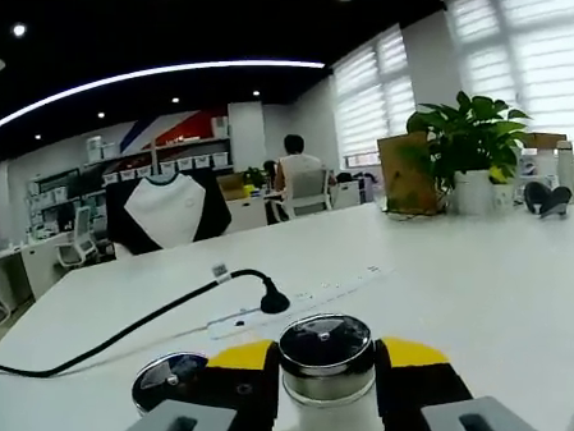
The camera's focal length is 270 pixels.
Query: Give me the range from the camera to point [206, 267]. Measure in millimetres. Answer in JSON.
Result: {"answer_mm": 544}
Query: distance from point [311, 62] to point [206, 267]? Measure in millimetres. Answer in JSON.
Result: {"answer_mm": 3706}
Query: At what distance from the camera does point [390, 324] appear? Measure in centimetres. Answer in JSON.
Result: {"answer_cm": 24.4}
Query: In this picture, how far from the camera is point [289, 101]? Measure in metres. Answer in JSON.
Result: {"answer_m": 5.254}
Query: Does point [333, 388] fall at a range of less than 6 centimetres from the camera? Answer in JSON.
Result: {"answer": false}
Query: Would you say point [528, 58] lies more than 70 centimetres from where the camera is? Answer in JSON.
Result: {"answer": true}
